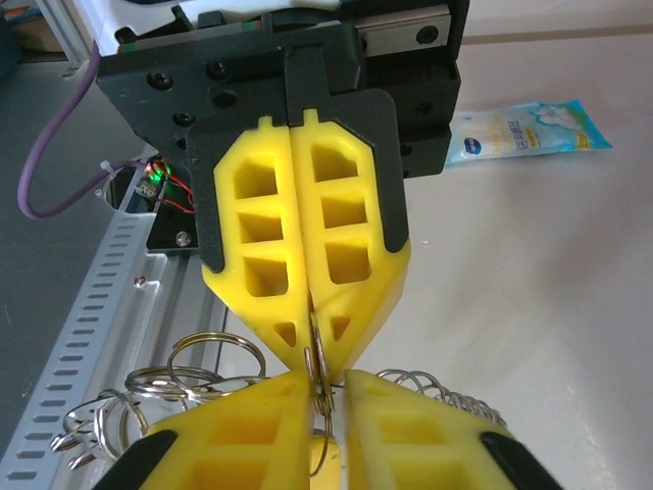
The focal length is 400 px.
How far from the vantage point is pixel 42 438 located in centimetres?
26.4

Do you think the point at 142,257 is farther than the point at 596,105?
No

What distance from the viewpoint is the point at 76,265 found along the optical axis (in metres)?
0.355

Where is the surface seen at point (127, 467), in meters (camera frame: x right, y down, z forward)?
(-0.027, 0.031, 0.055)

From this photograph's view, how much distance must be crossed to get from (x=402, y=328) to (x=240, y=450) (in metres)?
0.250

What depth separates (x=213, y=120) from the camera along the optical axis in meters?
0.103

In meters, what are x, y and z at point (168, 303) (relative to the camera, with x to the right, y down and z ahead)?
(-0.126, 0.048, 0.324)

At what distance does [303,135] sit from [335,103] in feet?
0.036

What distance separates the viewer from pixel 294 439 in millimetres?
62

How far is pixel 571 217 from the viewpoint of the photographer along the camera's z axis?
353 mm

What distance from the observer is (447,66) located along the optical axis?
12.5 centimetres

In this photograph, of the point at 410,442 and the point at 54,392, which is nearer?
the point at 410,442

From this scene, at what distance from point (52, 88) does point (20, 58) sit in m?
0.137

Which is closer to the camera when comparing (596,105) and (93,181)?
(93,181)

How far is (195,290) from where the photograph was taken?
1.085 ft

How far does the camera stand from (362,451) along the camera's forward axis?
0.194 feet

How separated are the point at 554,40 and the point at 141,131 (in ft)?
2.094
